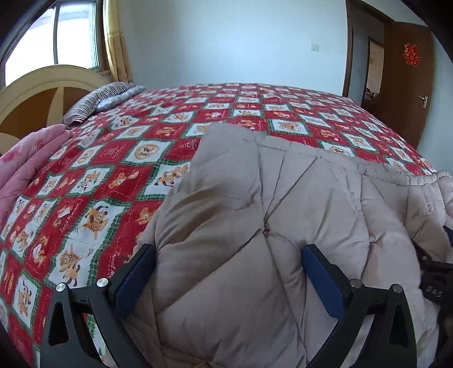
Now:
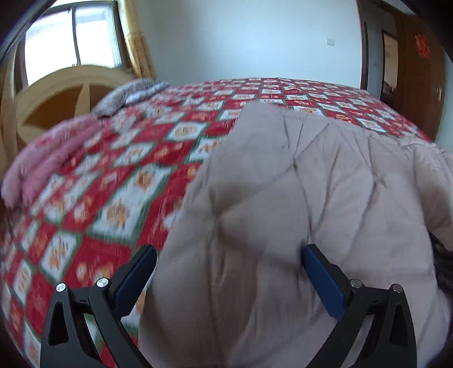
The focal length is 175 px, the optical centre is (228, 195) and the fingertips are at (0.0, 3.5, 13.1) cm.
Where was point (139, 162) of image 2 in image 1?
[92, 193]
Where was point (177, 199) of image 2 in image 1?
[126, 253]
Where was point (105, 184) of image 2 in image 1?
[60, 219]
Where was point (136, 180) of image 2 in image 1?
[87, 220]
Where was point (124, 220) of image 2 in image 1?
[76, 274]
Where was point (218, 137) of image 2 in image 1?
[180, 162]
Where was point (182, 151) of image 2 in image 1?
[138, 181]
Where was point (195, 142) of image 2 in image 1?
[154, 168]
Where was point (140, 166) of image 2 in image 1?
[93, 199]
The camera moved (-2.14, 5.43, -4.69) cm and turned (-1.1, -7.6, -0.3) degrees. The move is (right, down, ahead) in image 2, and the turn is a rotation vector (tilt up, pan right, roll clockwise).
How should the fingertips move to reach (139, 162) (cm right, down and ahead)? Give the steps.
In image 1: (92, 193)
Lens distortion: too large to triangulate
Estimated depth ≈ 30.3 cm
Right of the camera ≈ -17.3 cm
Down from the camera ≈ -6.4 cm
From the fingertips = (right, down, depth) − fingertips = (-17.3, -6.4, 30.3) − (0.0, 3.5, 13.1) = (-17.3, -9.9, 17.2) cm
Would the fingertips close on that exact spot? no
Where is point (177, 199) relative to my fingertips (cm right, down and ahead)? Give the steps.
In image 1: (126, 253)
Lens distortion: too large to triangulate
Estimated depth ≈ 21.8 cm
Right of the camera = (x − centre x) × depth / focal length = (177 − 228) × 21.8 / 175 = -6.4 cm
Down from the camera = (y − centre y) × depth / focal length = (199 − 195) × 21.8 / 175 = 0.5 cm
From the fingertips = (right, down, depth) − fingertips = (-6.4, 0.5, 21.8) − (0.0, 3.5, 13.1) = (-6.4, -3.0, 8.7) cm
Would the fingertips close on that exact spot? no
